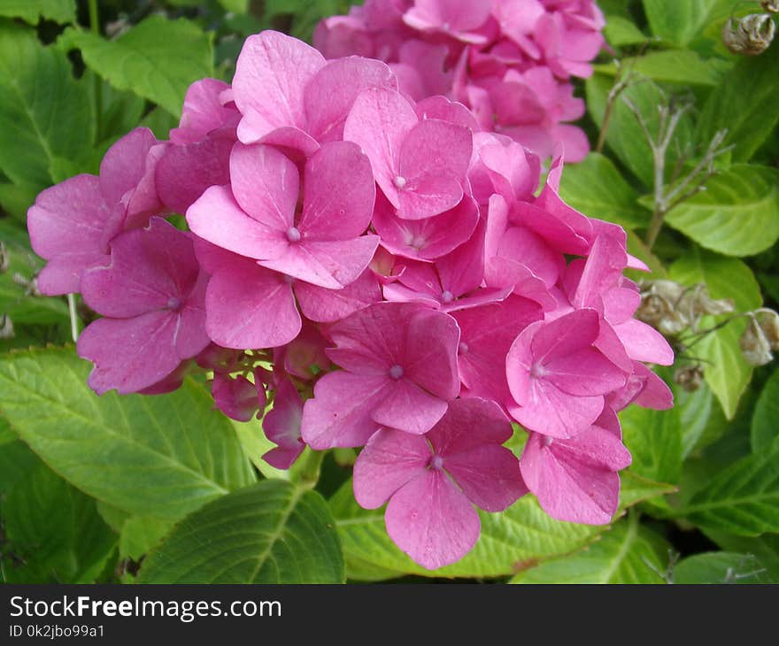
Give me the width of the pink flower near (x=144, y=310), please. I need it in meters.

approximately 0.04 m

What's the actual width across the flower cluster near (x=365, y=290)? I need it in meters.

approximately 0.15 m

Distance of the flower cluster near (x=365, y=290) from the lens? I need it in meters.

approximately 0.29 m

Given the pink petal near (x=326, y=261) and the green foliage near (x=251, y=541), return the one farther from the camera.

the green foliage

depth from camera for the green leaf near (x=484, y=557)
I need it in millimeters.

approximately 375 mm

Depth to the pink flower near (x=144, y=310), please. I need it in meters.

approximately 0.31 m

